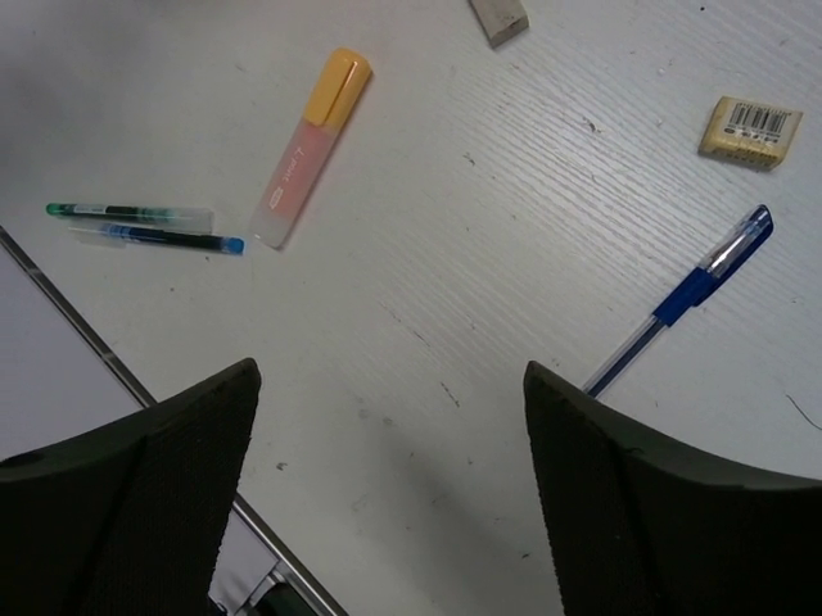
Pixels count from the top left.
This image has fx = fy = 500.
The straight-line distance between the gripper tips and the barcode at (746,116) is 194 mm.
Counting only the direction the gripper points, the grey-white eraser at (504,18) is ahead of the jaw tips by 191 mm.
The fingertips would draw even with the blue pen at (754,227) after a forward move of 88 mm.
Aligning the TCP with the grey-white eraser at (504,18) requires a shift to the right.
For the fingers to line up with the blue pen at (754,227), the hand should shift 157 mm right.
